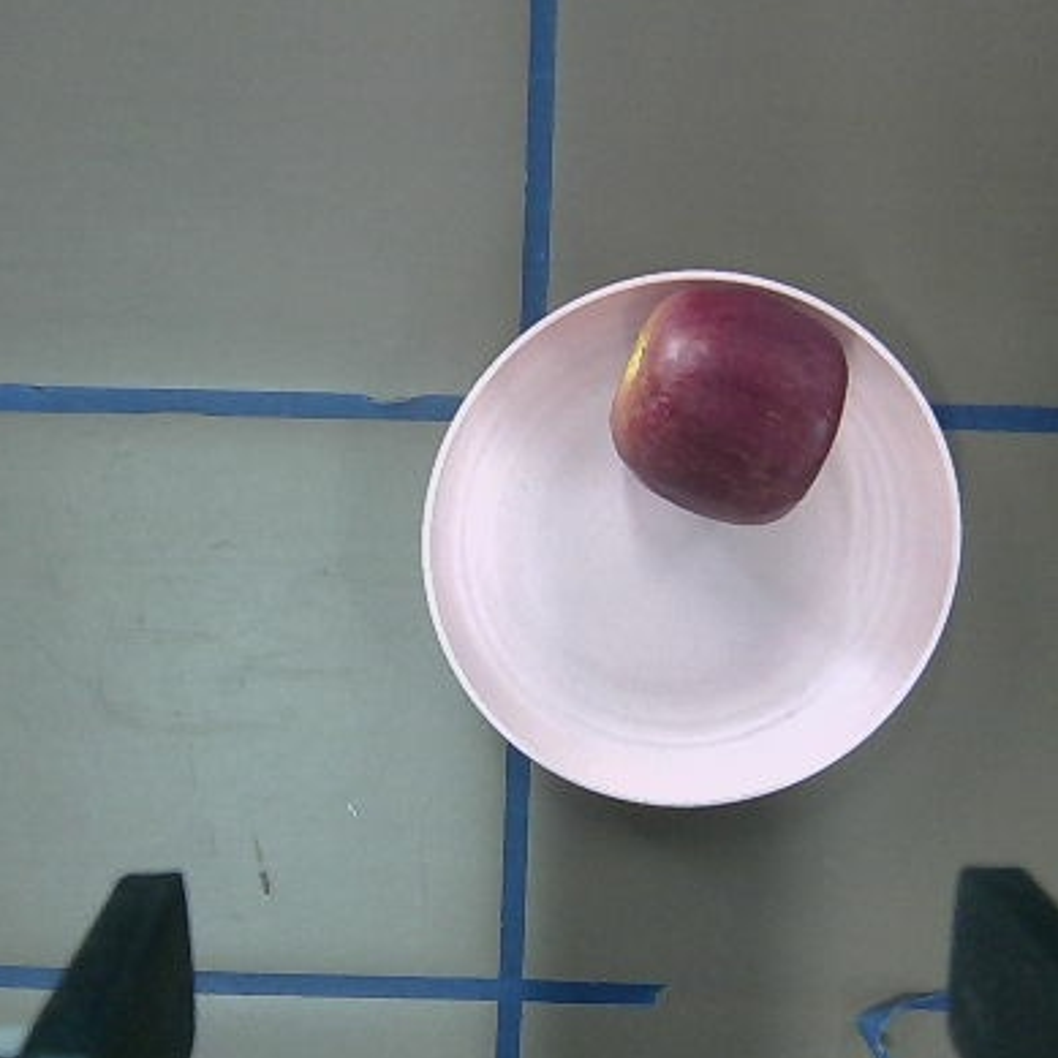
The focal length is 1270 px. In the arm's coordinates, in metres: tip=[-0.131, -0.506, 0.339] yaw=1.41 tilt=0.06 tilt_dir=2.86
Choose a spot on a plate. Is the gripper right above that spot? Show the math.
Plate: pixel (675, 656)
Going straight down, the gripper lands at: (520, 570)
Offset right in the image: about 0.060 m
Offset up in the image: about -0.036 m
Image right, in the arm's axes = (cos(yaw), sin(yaw)) = (cos(1.41), sin(1.41)) = (0.160, 0.987)
Image up, in the arm's axes = (-sin(yaw), cos(yaw)) = (-0.987, 0.160)
Move = offset right * image right + offset up * image up = 0.060 * (0.160, 0.987) + (-0.036) * (-0.987, 0.160) = (0.045, 0.053) m
New position = tip + move = (-0.131, -0.506) + (0.045, 0.053) = (-0.086, -0.453) m
Length of the move = sqrt(0.045^2 + 0.053^2) = 0.070 m
Lined up (within 0.02 m)? 0.070 >= 0.02, so no
